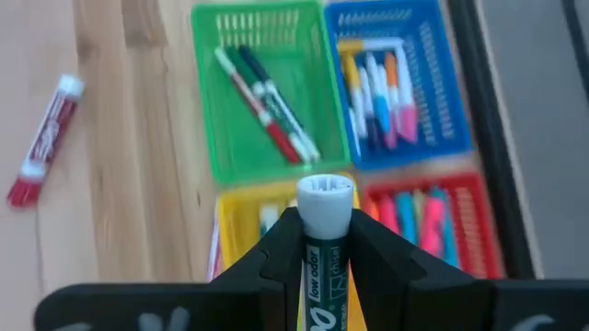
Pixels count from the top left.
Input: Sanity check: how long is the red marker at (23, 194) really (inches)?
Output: 4.7 in
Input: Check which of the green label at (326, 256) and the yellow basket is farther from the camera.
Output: the yellow basket
